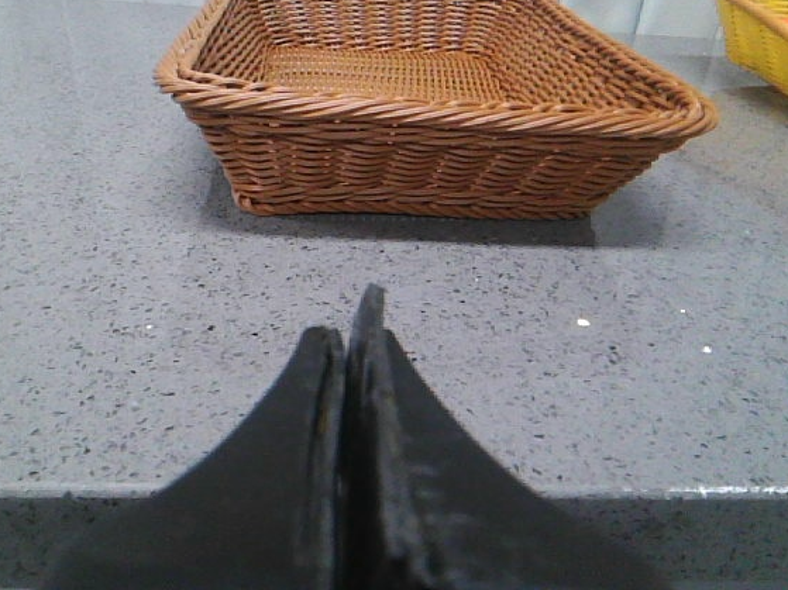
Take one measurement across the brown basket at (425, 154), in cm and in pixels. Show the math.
Physical size: about 23.2 cm
Opposite edges: (161, 90), (703, 97)
Apparent size = sqrt((703 - 161)^2 + (97 - 90)^2) = 542 px
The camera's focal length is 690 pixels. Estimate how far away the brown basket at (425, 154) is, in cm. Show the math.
Depth = focal length * physical size / apparent size = 690 * 23.2 / 542 = 29.5 cm
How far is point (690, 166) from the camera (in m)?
0.42
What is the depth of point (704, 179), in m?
0.40
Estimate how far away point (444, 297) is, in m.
0.27
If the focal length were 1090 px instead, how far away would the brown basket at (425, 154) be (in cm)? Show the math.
Depth = focal length * physical size / apparent size = 1090 * 23.2 / 542 = 46.7 cm
